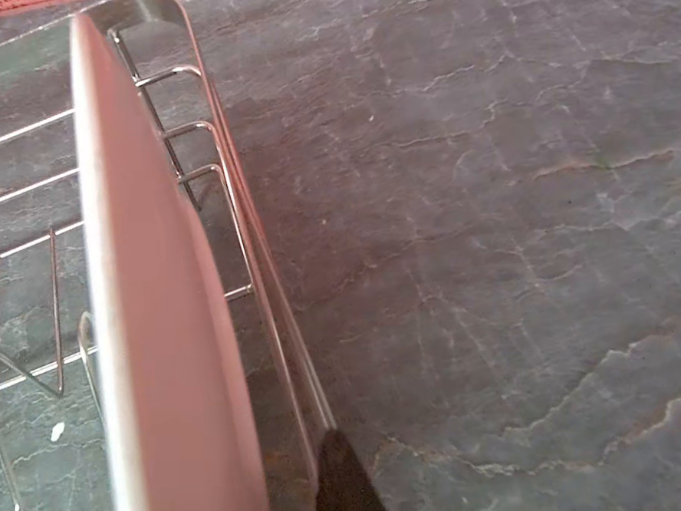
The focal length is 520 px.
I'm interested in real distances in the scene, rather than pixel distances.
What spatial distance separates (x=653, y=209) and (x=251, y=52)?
0.215 meters

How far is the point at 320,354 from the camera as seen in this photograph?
0.231 metres

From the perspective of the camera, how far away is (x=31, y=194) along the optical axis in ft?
0.890

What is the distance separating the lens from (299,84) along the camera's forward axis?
0.288 meters

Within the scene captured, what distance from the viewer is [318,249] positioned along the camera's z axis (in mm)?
250

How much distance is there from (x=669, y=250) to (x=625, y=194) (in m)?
0.027

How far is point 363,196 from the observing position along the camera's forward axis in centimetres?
25.8

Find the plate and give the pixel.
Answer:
(154, 281)

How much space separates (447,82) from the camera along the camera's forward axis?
0.282 m

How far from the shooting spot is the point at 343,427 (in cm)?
22.0

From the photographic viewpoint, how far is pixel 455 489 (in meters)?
0.212

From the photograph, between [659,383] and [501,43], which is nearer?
[659,383]

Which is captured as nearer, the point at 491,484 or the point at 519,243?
the point at 491,484

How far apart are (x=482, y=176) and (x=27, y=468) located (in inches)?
9.39

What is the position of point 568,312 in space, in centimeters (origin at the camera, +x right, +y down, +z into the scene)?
(8.8, 1.9, 23.4)

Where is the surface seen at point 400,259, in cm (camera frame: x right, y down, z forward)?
(2.5, 0.0, 24.6)

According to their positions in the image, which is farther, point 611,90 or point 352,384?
point 611,90

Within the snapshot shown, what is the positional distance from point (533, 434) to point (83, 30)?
205 millimetres
